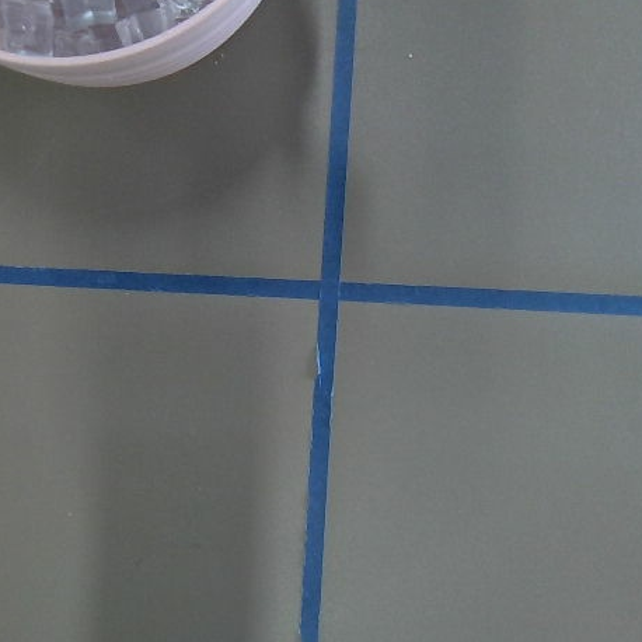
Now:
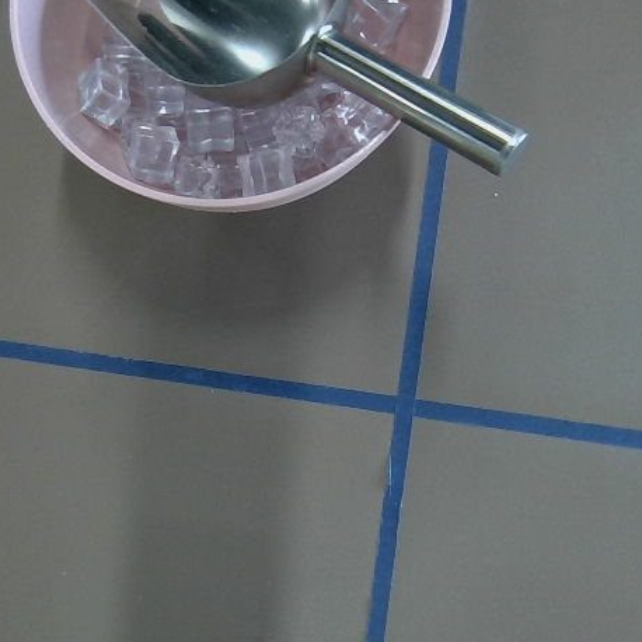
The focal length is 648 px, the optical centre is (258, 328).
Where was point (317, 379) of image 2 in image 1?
[236, 271]
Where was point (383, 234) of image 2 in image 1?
[294, 111]
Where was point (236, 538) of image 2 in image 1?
[164, 445]
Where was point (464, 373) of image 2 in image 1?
[389, 250]
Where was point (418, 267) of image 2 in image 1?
[333, 142]
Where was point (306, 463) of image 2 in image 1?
[230, 360]
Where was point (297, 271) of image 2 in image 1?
[206, 158]
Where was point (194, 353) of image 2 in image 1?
[104, 256]
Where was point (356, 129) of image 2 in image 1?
out of view
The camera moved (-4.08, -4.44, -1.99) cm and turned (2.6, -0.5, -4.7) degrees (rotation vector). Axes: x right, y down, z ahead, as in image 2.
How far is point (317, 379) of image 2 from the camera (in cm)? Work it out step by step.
Match in image 1: (236, 271)
Lens distortion: small
Without the rotation = (236, 271) rotated by (-2.6, 0.5, 4.7) degrees = (245, 299)
Parallax in y = 299 - 379 = -80 px
Pixels from centre = 299 - 328 = -29 px
Depth = (focal length * move down - pixels from centre * move ahead) / parallax = (648 * (-4.44) - (-29) * (-1.99)) / (-80) = (-2877.12 - 57.71) / (-80) = -2934.83 / (-80) = 36.7 cm
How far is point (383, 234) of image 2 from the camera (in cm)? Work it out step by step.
Match in image 1: (294, 111)
Lens distortion: small
Without the rotation = (294, 111) rotated by (-2.6, 0.5, 4.7) degrees = (315, 147)
Parallax in y = 147 - 234 = -87 px
Pixels from centre = 147 - 328 = -181 px
Depth = (focal length * move down - pixels from centre * move ahead) / parallax = (648 * (-4.44) - (-181) * (-1.99)) / (-87) = (-2877.12 - 360.19) / (-87) = -3237.31 / (-87) = 37.2 cm
